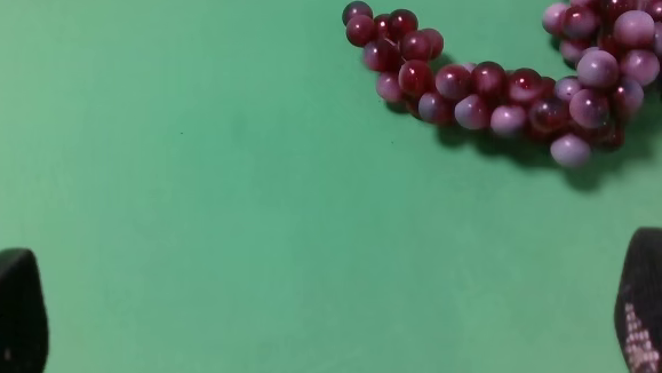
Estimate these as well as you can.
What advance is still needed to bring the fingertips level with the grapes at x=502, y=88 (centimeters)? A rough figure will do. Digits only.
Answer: 21
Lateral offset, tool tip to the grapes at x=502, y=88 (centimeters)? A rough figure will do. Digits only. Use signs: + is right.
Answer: 9
